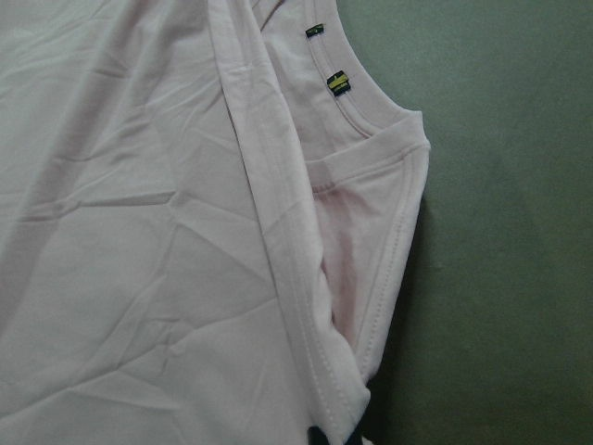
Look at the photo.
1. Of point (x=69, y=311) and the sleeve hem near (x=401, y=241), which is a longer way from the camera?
That's point (x=69, y=311).
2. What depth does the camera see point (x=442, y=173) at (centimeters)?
Roughly 23.3 cm.
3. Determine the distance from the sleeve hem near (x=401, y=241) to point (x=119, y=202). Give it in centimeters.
That's roughly 18.5 cm.
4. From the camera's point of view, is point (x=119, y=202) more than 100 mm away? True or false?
true
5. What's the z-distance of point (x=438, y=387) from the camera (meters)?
About 0.200 m.
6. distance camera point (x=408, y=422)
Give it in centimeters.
Maybe 19.9 cm.
